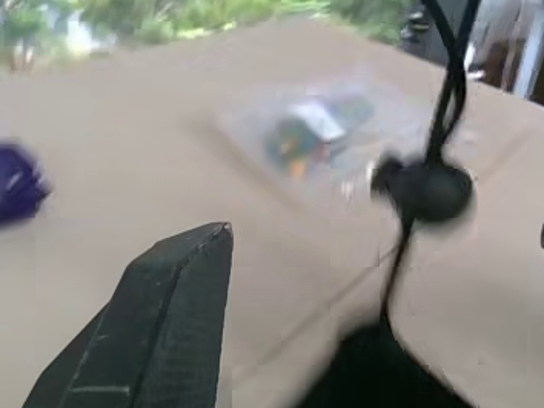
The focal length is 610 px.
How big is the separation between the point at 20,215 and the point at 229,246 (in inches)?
12.92

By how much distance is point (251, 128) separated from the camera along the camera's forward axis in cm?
54.1

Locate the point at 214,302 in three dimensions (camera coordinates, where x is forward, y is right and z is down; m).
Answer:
(0.088, -0.008, 0.014)

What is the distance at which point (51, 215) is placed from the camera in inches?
15.96

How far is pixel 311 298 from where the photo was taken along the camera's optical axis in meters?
0.358

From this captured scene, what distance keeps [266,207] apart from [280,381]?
6.38 inches

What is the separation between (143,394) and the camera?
63 millimetres

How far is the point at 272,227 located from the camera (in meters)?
0.420

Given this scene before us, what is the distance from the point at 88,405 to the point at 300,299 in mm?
301

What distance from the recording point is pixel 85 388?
0.208ft

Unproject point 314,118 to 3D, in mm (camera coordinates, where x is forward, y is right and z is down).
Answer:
(565, 40, -80)

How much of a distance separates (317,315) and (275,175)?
15.9 centimetres

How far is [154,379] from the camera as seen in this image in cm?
6.6

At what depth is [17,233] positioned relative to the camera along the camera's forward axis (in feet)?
1.264

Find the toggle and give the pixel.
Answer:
[423, 186]
